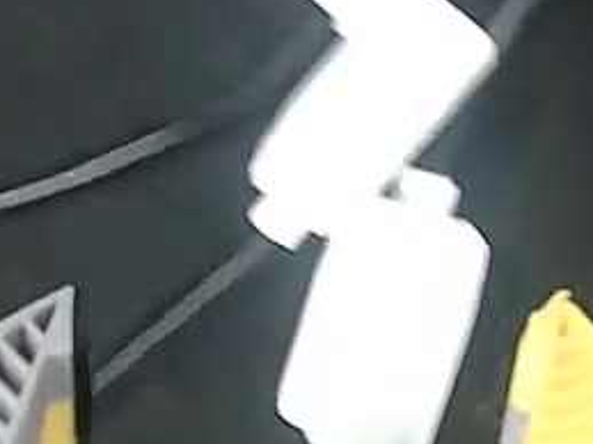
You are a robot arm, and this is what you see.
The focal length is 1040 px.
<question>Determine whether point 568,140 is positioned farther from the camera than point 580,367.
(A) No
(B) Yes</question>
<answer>(B) Yes</answer>
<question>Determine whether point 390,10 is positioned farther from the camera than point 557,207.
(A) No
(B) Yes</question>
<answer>(A) No</answer>
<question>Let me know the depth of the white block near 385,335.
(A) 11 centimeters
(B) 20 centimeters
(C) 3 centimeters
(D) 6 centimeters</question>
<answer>(B) 20 centimeters</answer>
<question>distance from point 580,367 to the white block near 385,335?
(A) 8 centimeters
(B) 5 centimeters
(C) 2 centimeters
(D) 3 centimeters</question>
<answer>(A) 8 centimeters</answer>
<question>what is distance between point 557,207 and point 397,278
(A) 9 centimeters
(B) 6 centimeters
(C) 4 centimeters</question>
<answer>(C) 4 centimeters</answer>
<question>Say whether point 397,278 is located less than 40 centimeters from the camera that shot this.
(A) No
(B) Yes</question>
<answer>(B) Yes</answer>
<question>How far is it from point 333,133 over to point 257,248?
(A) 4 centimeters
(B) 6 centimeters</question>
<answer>(A) 4 centimeters</answer>
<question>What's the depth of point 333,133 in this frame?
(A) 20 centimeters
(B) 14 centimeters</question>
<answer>(A) 20 centimeters</answer>
